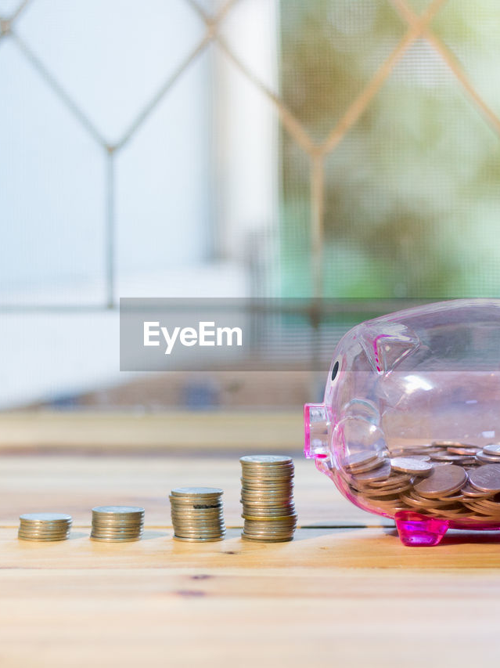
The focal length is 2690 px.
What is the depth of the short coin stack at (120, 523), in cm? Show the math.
Endpoints: (91, 523), (143, 523)
Real size ≈ 1.9 cm
Apparent size = 143 − 91 = 52 px
Distance = focal length × real size / apparent size = 2690 × 1.9 / 52 = 98.3 cm
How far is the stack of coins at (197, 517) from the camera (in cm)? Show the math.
Endpoints: (171, 514), (223, 514)
Real size ≈ 1.9 cm
Apparent size = 223 − 171 = 52 px
Distance = focal length × real size / apparent size = 2690 × 1.9 / 52 = 98.3 cm
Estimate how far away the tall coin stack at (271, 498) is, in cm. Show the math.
Endpoints: (267, 455), (269, 542)
Real size ≈ 3.2 cm
Apparent size = √((269 − 267)² + (542 − 455)²) = 87 px
Distance = focal length × real size / apparent size = 2690 × 3.2 / 87 = 98.9 cm
